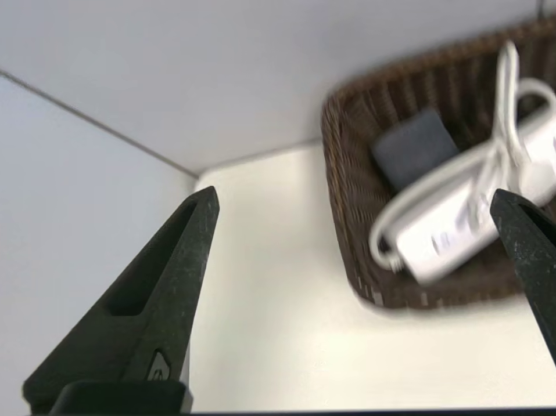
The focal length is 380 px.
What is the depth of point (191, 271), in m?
0.10
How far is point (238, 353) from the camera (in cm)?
40.8
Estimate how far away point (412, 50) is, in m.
0.31
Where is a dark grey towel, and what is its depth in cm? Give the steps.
Pixel: (412, 145)
Endpoints: (380, 169), (445, 128)
Apparent span = √((445 - 380)² + (169 - 128)²) = 77 px
Physical span ≈ 6.7 cm
Depth = focal length · physical span / apparent span = 380 · 6.7 / 77 = 33.1 cm
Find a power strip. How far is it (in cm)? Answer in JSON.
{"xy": [538, 168], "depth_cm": 28.1}
